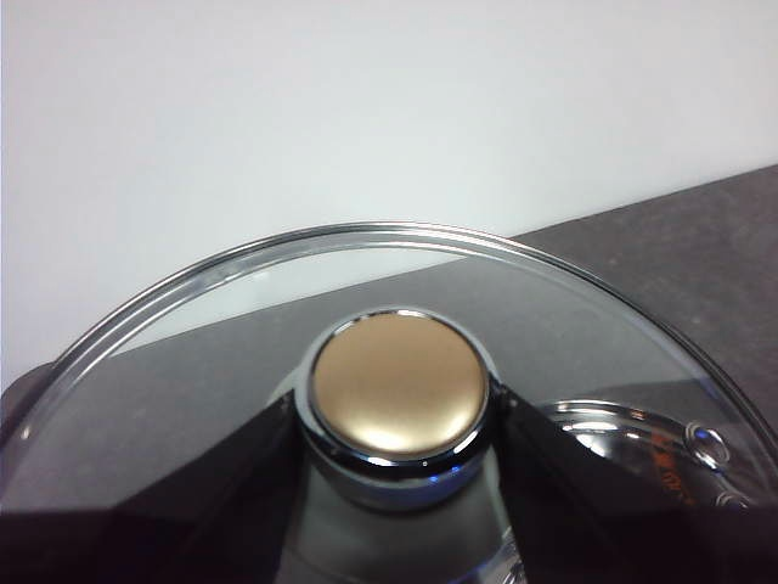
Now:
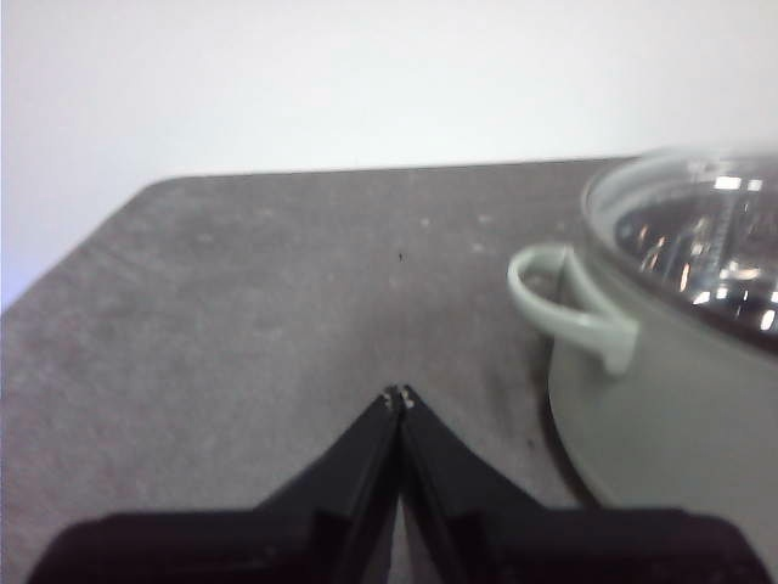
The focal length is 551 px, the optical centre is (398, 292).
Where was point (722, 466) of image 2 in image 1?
out of view
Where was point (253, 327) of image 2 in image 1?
out of view
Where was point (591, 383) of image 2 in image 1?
out of view
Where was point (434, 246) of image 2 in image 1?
hidden
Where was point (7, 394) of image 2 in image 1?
out of view
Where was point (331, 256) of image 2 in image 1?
hidden
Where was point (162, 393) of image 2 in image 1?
out of view
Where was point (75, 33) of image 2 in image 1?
out of view
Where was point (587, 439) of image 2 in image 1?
out of view
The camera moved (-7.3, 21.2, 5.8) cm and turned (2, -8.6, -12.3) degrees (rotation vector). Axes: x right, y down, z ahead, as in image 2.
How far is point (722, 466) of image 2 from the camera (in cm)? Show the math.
Match in image 1: out of view, so can't triangulate
Estimated depth ≈ 19.3 cm
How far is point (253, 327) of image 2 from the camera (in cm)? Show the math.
Match in image 1: out of view, so can't triangulate
Estimated depth ≈ 43.7 cm
